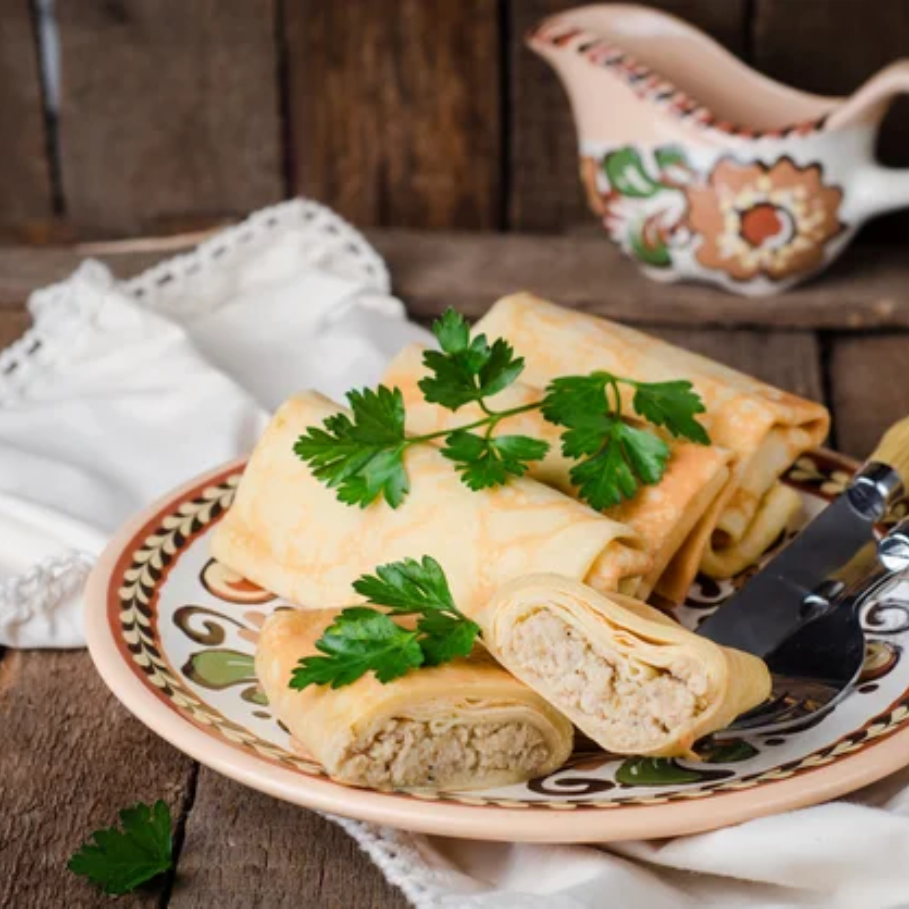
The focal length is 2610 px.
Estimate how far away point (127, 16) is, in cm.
108.5
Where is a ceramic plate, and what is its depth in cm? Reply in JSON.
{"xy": [594, 792], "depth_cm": 64.9}
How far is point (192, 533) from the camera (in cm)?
76.2
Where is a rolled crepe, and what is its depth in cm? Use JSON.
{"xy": [429, 523], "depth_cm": 71.0}
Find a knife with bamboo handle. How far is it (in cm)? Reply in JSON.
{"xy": [886, 481], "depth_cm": 75.3}
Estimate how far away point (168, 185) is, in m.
1.13
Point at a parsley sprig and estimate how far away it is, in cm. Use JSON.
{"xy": [490, 453], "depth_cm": 71.9}
